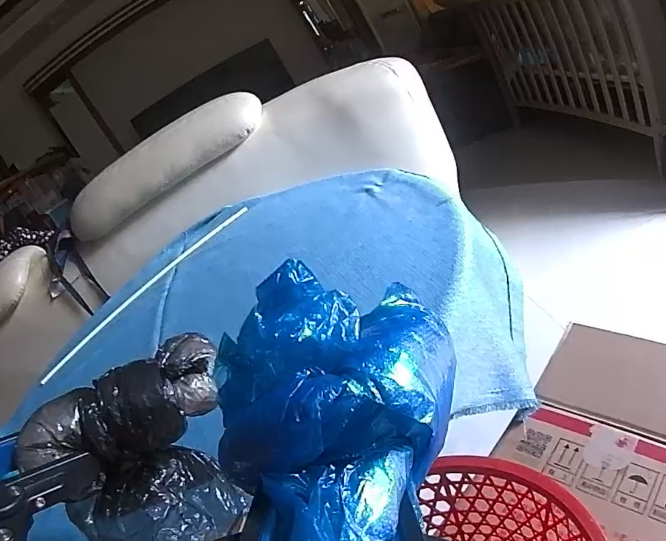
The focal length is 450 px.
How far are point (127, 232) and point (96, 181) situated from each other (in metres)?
0.155

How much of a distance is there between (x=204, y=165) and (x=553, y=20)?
1.723 metres

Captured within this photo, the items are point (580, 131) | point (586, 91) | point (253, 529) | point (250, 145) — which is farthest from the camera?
point (580, 131)

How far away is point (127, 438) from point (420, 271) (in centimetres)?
32.8

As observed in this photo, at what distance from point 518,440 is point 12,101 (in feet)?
18.291

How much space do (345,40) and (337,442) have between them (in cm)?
510.6

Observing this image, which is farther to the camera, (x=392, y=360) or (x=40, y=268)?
(x=40, y=268)

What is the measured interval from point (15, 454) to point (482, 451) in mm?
429

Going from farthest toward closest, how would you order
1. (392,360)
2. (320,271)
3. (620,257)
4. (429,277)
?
(620,257), (320,271), (429,277), (392,360)

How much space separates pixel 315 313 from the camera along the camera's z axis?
121mm

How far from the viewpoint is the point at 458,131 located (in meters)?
2.692

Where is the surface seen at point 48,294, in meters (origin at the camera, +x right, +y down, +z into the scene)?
(-0.745, 0.022, 1.029)

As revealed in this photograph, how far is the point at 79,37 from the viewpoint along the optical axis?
385.0cm

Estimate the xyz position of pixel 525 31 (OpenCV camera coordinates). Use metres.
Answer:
(0.939, -1.269, 1.920)

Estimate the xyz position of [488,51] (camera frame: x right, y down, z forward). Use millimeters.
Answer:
(885, -1344, 2351)

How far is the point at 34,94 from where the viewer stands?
13.071 ft

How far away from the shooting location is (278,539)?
0.290 ft

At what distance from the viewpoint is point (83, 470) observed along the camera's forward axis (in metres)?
0.172

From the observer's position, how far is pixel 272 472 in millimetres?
101

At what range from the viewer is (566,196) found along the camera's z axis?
65.80 inches

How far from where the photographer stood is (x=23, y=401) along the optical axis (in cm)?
74.2

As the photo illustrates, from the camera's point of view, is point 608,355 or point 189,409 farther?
point 608,355
